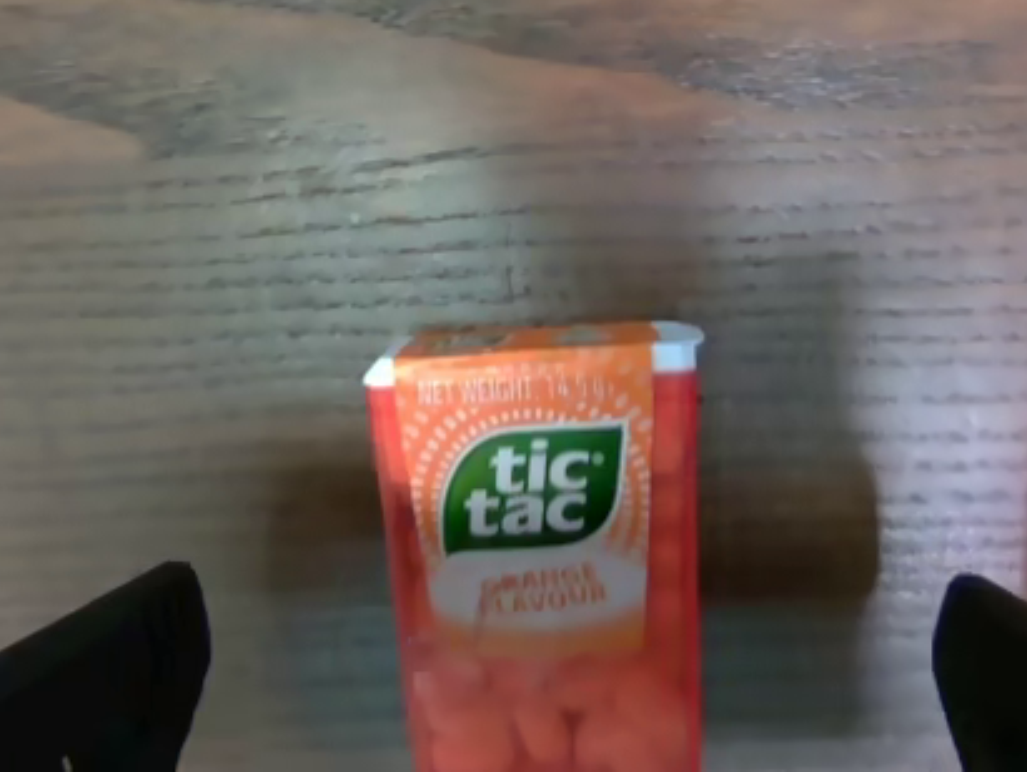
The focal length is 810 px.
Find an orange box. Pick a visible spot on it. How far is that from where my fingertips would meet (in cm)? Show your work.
Where the fingertips would meet: pixel (555, 623), depth ~ 9.6 cm
Orange box: pixel (534, 419), depth ~ 9.1 cm
Forward = object depth - fingertip depth = 9.1 - 9.6 = -0.5 cm
Right of the fingertips ~ -0.2 cm
Down from the fingertips ~ -2.5 cm
Straight-line distance = sqrt(forward**2 + right**2 + down**2) = sqrt((-0.5)**2 + (-0.2)**2 + (-2.5)**2) = 2.6 cm
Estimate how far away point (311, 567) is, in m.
0.11
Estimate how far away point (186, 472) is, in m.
0.11
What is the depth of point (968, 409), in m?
0.10
